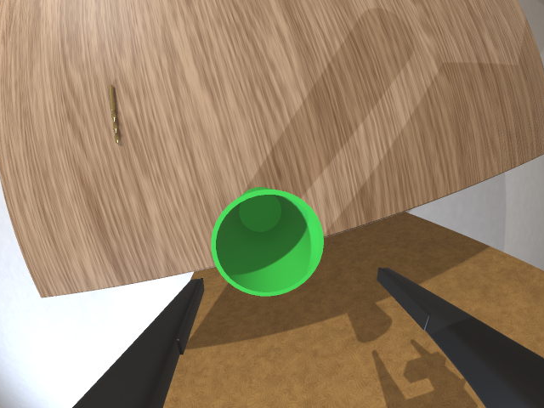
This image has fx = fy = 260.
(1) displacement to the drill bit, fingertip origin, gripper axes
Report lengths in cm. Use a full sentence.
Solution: The displacement from the fingertips to the drill bit in the end-effector frame is 17 cm left, 10 cm up and 16 cm forward.
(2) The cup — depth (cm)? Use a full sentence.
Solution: The camera sees the cup at a depth of 24 cm.
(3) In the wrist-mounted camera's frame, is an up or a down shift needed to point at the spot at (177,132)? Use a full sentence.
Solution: For the jaws to point directly at the spot at (177,132), the camera frame direction is up.
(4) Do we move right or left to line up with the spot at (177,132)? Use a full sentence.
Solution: In this image, the spot at (177,132) sits on the gripper's left.
